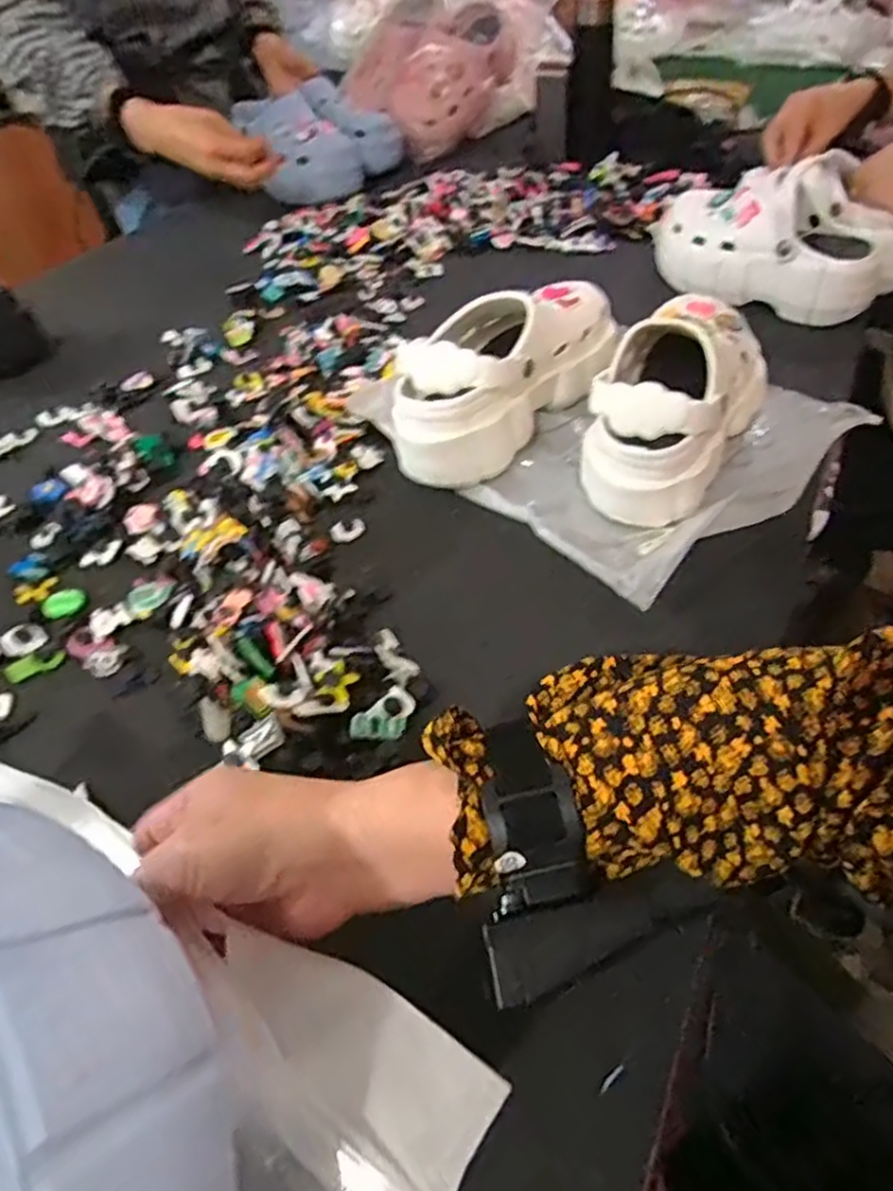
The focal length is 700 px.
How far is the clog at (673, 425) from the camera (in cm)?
57.5
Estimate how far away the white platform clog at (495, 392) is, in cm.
60.4
